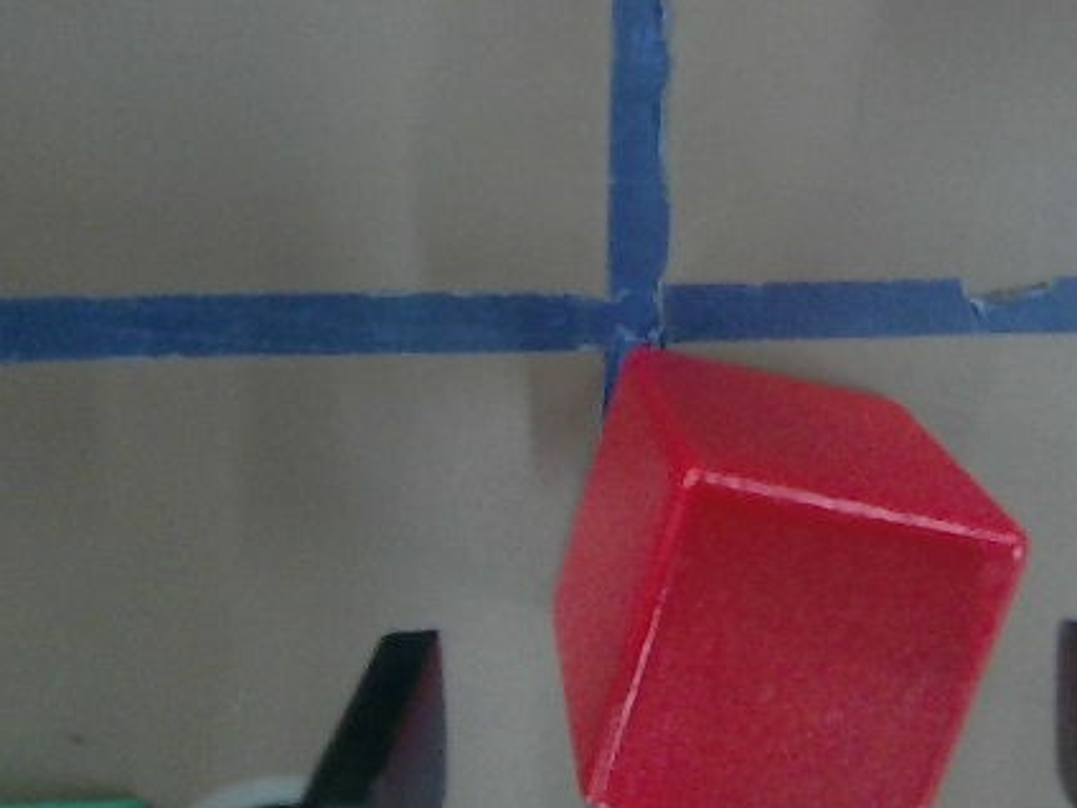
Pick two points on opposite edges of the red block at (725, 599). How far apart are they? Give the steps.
Actual span: about 6.5 cm
Opposite edges: (566, 566), (986, 653)
Span in the image = sqrt((986 - 566)^2 + (653 - 566)^2) = 429 px
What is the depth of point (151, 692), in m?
0.19
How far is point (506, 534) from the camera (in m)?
0.19
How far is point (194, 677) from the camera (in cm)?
19.1
